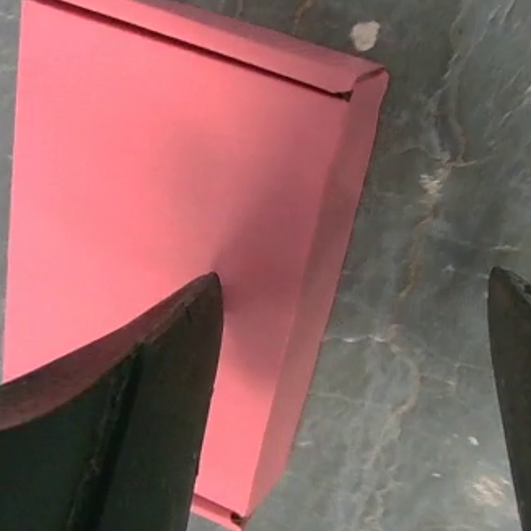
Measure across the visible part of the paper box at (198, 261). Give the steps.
True size ≈ 8.2 cm
Edges: (12, 214), (333, 295)
Size in the image = √((333 - 12)² + (295 - 214)²) = 331 px
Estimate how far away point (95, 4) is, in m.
0.14
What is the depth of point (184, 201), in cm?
14.2
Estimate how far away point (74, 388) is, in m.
0.08
